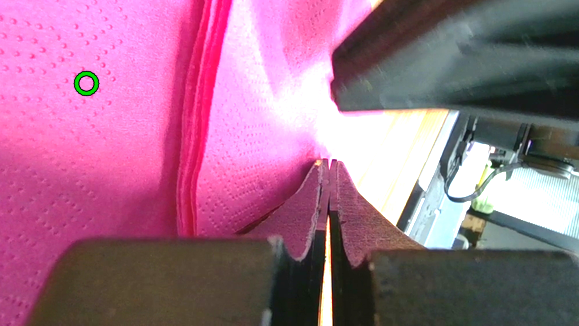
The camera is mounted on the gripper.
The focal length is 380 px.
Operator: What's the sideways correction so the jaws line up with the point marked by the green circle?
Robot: left by 4.4cm
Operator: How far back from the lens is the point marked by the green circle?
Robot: approximately 6.8cm
